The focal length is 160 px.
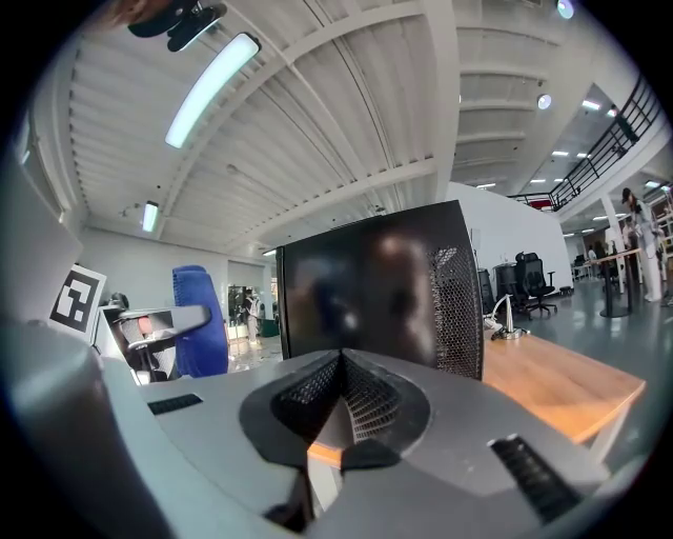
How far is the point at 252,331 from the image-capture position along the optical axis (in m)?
4.527

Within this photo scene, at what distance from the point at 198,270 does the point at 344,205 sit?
323.6 centimetres

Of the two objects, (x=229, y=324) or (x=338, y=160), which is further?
(x=229, y=324)

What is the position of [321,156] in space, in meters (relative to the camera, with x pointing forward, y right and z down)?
(1.849, -0.257, -1.537)

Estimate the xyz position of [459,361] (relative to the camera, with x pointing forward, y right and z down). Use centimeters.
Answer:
(18.4, 17.5, 13.3)

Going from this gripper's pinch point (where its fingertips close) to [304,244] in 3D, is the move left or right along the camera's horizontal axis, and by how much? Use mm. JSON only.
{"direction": "left", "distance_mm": 67}

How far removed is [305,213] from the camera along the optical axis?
116.01 inches

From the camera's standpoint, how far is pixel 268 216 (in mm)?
3154

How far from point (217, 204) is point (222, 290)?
2.702 m

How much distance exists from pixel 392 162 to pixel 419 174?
17.22 inches

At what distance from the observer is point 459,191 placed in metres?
3.258

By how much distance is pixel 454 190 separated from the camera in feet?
10.819

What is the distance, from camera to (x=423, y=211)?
23.1 centimetres

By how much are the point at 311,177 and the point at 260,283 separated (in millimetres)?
4045

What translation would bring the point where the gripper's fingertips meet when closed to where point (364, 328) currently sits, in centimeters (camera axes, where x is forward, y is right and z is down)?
(14.4, 4.6, 4.2)

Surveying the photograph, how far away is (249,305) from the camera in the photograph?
180.76 inches

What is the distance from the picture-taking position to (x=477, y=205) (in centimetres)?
307.2

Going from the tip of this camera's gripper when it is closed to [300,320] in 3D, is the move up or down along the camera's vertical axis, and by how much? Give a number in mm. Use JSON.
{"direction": "down", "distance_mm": 45}

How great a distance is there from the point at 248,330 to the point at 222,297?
1.305 m

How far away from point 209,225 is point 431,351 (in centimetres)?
444.6

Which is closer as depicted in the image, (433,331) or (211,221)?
(433,331)

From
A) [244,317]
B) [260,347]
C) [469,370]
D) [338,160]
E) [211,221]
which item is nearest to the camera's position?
[469,370]

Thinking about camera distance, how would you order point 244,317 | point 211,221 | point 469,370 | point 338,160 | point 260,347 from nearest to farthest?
point 469,370 → point 338,160 → point 211,221 → point 260,347 → point 244,317

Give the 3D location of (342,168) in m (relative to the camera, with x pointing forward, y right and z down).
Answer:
(2.126, 0.026, -1.520)

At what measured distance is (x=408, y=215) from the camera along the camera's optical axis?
240mm

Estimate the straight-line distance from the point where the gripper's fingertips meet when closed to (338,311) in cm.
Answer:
16.8

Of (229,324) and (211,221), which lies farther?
(229,324)
